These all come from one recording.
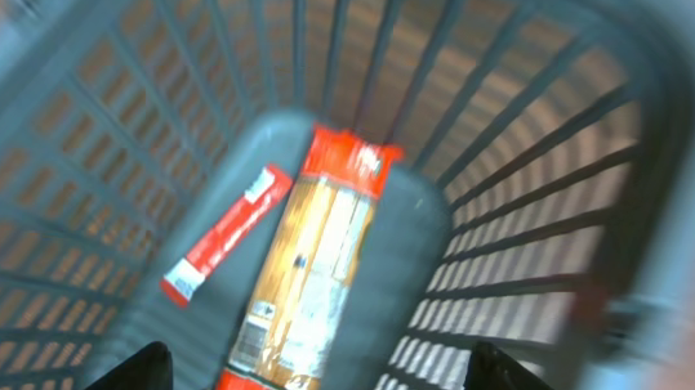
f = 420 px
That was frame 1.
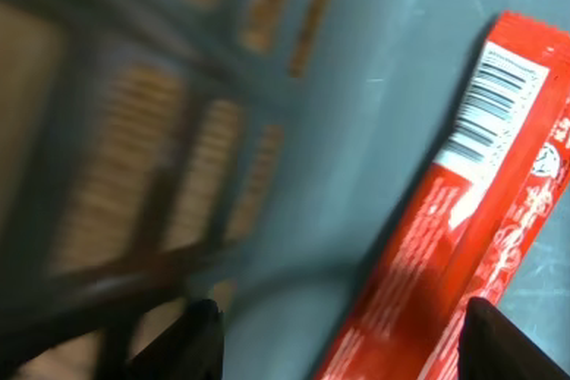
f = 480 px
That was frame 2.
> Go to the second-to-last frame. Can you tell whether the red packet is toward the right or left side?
left
